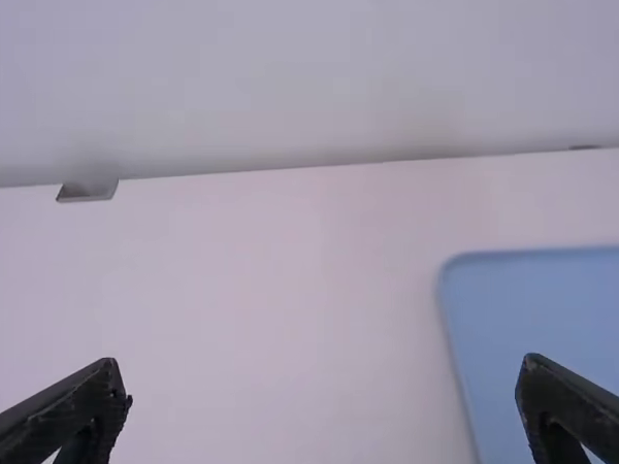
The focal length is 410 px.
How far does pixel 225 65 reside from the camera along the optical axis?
39.8cm

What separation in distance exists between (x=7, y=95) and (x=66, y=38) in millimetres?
101

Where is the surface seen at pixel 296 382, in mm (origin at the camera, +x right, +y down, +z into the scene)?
(-10, 115, 310)

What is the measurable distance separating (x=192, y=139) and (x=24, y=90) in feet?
0.553

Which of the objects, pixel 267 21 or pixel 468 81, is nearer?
pixel 267 21

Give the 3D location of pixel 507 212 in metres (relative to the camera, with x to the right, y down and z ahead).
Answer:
(0.200, -0.019, 0.404)

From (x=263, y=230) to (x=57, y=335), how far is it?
20.2cm

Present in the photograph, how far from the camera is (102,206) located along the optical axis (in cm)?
44.5

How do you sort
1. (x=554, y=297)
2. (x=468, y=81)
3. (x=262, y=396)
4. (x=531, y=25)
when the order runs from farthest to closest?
1. (x=468, y=81)
2. (x=531, y=25)
3. (x=554, y=297)
4. (x=262, y=396)

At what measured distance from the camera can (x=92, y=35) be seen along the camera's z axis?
0.373m

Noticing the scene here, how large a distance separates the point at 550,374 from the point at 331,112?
39.5 cm

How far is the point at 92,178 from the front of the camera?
48.4 centimetres

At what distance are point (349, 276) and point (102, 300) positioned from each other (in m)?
0.224

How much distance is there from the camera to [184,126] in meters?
0.449

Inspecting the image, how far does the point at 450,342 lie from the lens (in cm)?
32.0

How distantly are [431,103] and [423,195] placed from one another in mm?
102

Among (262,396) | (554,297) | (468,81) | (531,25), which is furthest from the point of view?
(468,81)

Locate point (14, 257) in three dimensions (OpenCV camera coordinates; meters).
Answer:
(-0.294, 0.025, 0.406)

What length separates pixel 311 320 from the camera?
0.343 meters

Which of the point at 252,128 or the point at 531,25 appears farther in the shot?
the point at 252,128

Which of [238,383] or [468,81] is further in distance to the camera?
[468,81]

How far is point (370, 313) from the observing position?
0.343m

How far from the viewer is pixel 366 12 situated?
363 mm
